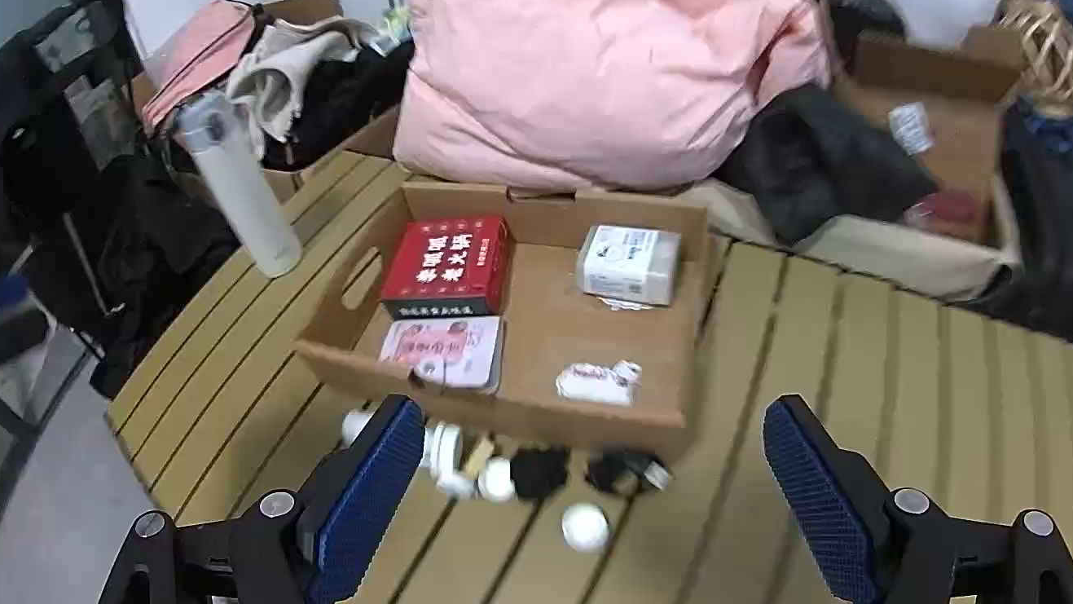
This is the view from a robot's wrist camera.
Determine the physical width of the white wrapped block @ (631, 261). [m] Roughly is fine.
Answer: Maybe 0.08 m.
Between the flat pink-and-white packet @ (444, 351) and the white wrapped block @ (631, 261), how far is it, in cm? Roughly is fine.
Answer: roughly 17 cm
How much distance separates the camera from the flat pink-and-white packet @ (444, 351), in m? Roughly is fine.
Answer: Close to 0.40 m.
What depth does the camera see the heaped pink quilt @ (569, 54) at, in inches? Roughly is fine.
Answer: I'd estimate 18 in.
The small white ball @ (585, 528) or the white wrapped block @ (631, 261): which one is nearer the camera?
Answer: The small white ball is closer to the camera.
